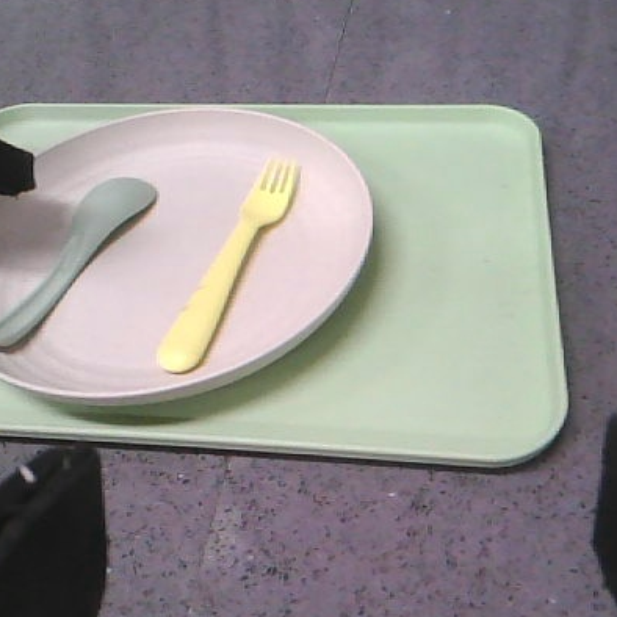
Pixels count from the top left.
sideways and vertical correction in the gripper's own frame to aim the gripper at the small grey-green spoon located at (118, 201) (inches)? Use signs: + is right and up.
[-5.1, -1.6]

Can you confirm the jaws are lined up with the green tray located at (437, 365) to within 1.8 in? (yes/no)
No.

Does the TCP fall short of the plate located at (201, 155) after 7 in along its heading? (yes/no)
Yes.

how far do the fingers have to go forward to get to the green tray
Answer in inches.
9.0

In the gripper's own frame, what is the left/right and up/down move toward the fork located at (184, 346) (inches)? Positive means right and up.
[-3.0, -3.4]

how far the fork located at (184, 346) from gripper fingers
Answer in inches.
10.5

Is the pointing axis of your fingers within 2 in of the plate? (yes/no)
No.

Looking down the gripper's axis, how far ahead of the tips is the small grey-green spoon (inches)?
13.4

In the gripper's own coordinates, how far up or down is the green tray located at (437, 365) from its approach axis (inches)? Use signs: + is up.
-3.6

